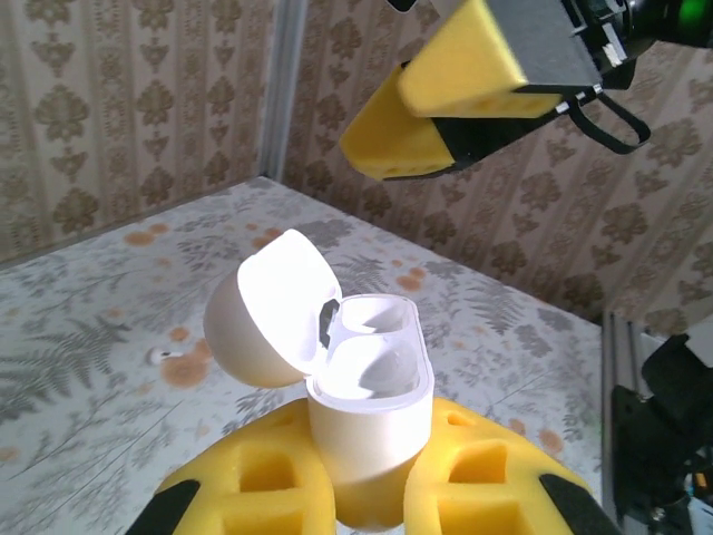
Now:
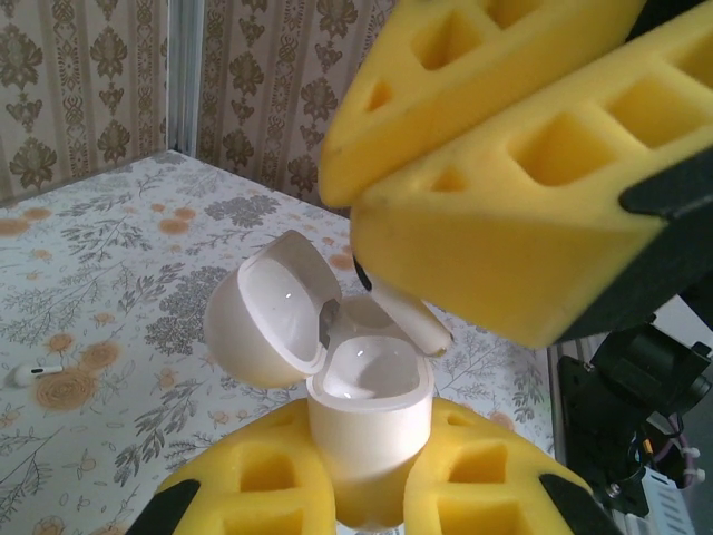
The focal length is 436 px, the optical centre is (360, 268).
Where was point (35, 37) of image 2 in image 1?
[170, 87]
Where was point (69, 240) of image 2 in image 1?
[183, 251]
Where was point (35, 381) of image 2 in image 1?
[163, 362]
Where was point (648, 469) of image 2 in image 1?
[698, 501]
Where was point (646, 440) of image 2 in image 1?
[700, 474]
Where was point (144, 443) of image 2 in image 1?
[243, 419]
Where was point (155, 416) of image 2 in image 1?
[251, 399]
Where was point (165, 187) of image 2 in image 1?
[257, 209]
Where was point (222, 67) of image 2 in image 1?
[310, 106]
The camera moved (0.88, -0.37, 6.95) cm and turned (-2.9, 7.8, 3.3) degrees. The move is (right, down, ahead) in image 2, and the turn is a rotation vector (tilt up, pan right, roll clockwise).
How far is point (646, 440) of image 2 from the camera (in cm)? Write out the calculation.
Match in image 1: (700, 474)
Lens distortion: small
Corrected for the turn = (700, 474) rotated by (2.9, -7.8, -3.3) degrees = (617, 415)
Parallax in x = 617 - 646 = -29 px
Pixels from centre = 617 - 360 = 257 px
Depth = (focal length * move right - pixels from centre * move ahead) / parallax = (436 * 0.88 - 257 * 6.95) / (-29) = (383.68 - 1786.15) / (-29) = -1402.47 / (-29) = 48.4 cm
